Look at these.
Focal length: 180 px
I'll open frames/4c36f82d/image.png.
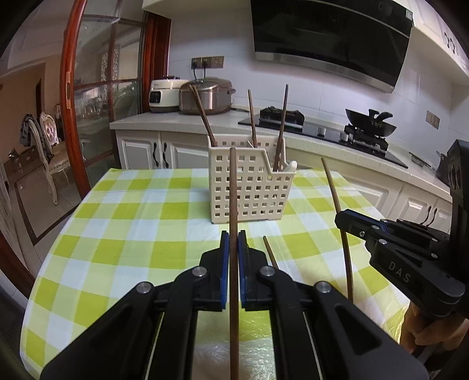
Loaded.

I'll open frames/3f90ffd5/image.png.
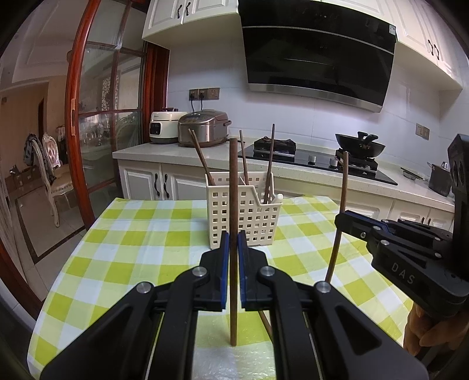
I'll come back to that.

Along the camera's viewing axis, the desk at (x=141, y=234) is 39.2 cm out.
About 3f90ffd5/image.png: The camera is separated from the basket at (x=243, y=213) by 34.1 cm.
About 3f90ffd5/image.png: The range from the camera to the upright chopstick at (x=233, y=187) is 12.2 cm.
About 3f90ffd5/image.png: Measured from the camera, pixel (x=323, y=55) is 69.0 cm away.
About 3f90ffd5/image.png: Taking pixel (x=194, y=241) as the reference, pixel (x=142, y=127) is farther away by 89.5 cm.
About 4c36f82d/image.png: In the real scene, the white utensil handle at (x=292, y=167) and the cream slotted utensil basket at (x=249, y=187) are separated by 7.9 cm, point to point.
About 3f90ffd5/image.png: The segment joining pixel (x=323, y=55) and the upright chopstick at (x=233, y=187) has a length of 106.8 cm.
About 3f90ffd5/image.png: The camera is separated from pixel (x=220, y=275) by 7.9 cm.
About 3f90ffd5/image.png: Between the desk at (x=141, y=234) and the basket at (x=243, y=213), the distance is 25.8 cm.
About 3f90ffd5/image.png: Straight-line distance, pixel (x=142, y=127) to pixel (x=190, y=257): 133.1 cm.
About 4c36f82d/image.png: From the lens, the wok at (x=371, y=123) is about 59.6 cm away.
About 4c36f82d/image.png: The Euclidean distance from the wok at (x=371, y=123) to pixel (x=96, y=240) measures 102.0 cm.
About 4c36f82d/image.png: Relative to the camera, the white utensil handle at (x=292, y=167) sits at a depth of 28.7 cm.
